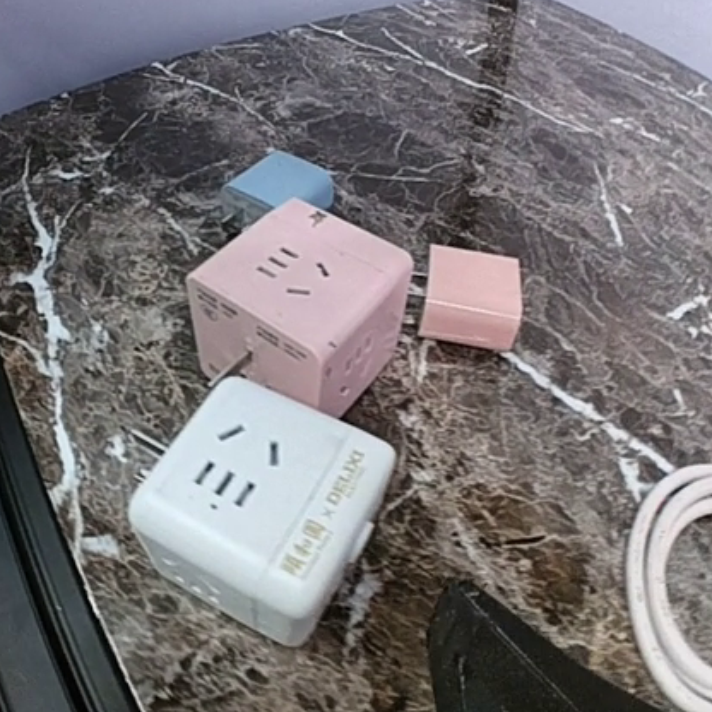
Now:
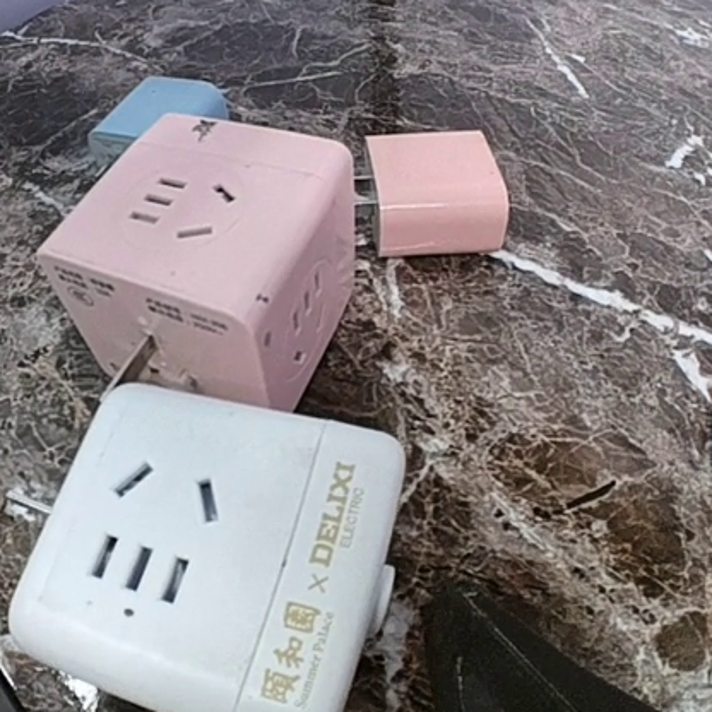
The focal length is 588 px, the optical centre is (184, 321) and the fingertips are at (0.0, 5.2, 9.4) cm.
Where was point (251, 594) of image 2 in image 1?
[288, 511]
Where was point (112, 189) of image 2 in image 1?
[247, 245]
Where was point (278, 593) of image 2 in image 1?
[303, 513]
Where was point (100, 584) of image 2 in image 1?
[199, 488]
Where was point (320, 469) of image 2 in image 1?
[343, 451]
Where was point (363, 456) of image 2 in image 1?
[371, 450]
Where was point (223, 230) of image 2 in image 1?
[317, 294]
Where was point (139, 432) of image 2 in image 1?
[240, 406]
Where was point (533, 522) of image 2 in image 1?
[477, 547]
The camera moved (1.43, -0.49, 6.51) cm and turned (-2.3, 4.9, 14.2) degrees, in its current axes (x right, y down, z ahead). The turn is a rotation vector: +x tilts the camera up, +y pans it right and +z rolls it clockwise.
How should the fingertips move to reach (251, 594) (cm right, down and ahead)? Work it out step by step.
Same point in image 1: (288, 511)
Lens distortion: significant, but it mostly cancels in the depth
With the camera's turn undone = (288, 511) rotated by (2.3, -4.9, -14.2) degrees = (276, 459)
Disparity in y = 459 − 594 = -135 px
Pixels from centre = 459 − 321 = 138 px
Depth = (focal length × move down − pixels from centre × move ahead) / disparity = (588 × (-0.49) − 138 × 6.51) / (-135) = (-288.12 − 898.38) / (-135) = -1186.5 / (-135) = 8.8 cm
Right of the camera ≈ 1.1 cm
Down from the camera ≈ 4.4 cm
Offset = (right, down, depth) − fingertips = (1.1, 4.4, 8.8) − (0.0, 5.2, 9.4) = (1.1, -0.8, -0.6) cm
If I closed now, would that point be between the fingertips? yes
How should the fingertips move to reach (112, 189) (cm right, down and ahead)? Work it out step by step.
Same point in image 1: (247, 245)
Lens distortion: small
With the camera's turn undone = (247, 245) rotated by (2.3, -4.9, -14.2) degrees = (174, 214)
Disparity in x = 174 − 112 = 62 px
Pixels from centre = 174 − 184 = -10 px
Depth = (focal length × move right − pixels from centre × move ahead) / disparity = (588 × 1.43 − (-10) × 6.51) / 62 = (840.84 − (-65.1)) / 62 = 905.94 / 62 = 14.6 cm
Right of the camera = (x − centre x) × depth / focal length = (112 − 184) × 14.6 / 588 = -1.8 cm
Down from the camera = (y − centre y) × depth / focal length = (189 − 321) × 14.6 / 588 = -3.3 cm
Offset = (right, down, depth) − fingertips = (-1.8, -3.3, 14.6) − (0.0, 5.2, 9.4) = (-1.8, -8.5, 5.2) cm
If I closed now, would that point be between the fingertips? no
